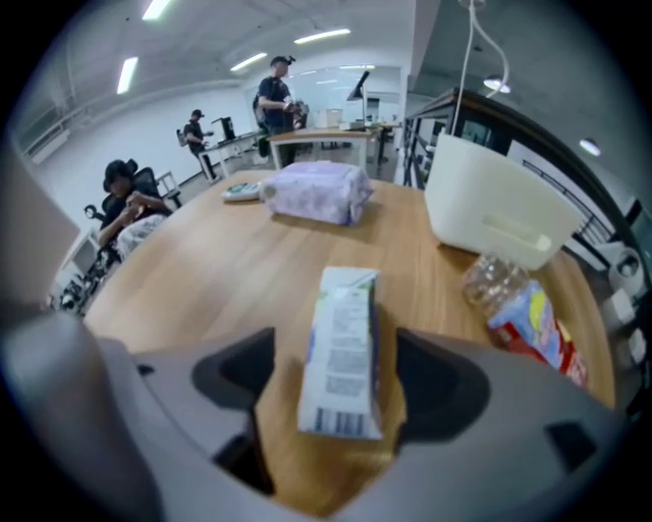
Straight-line distance, point (226, 291) to point (216, 219) in centimetres? Tell me briefly.
I get 17.9cm.
What's the distance from my viewpoint to point (312, 224) in centimetres? Tell me briefly.
Point (312, 224) sits about 21.9cm away.
the carton @ (340, 352) further from lens than point (226, 291)
(Y/N)
N
